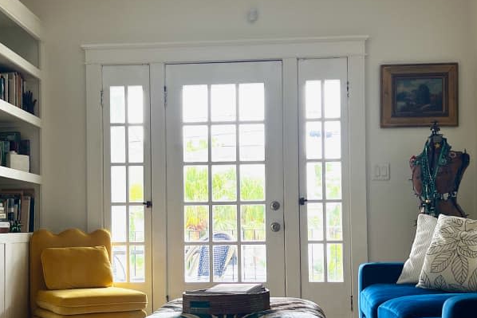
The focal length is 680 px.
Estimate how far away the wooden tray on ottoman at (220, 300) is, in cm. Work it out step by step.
Opposite edges: (182, 300), (270, 300)
Physical span ≈ 34.9 cm
Apparent span = 270 - 182 = 88 px
Depth = focal length * physical span / apparent span = 680 * 34.9 / 88 = 269.7 cm
